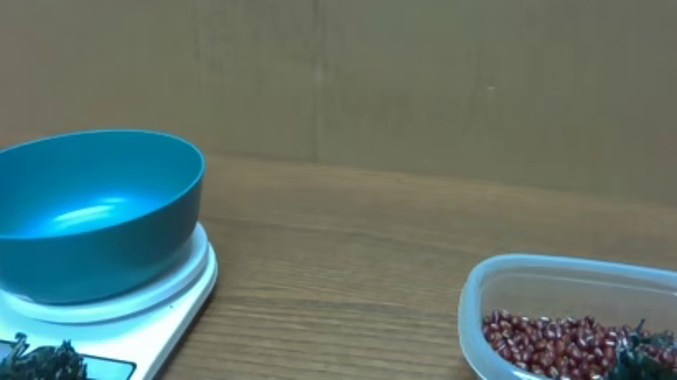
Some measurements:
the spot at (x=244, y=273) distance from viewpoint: 44 cm
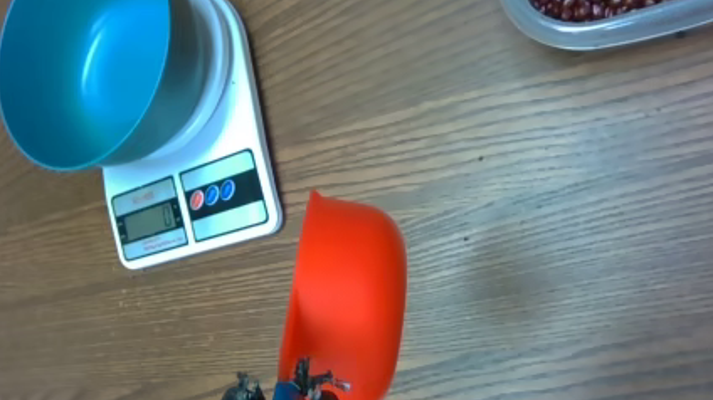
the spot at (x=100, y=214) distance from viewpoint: 47 cm
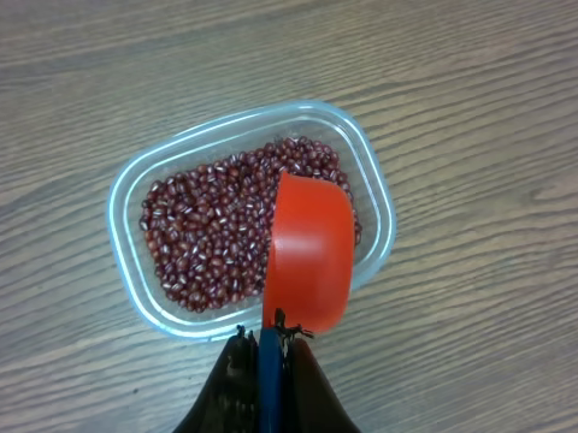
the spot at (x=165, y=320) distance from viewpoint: 21 cm
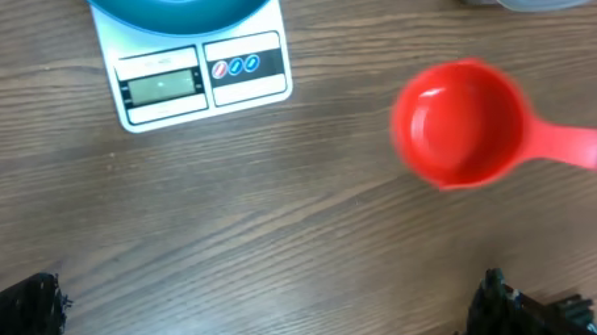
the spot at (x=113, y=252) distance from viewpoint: 37 cm
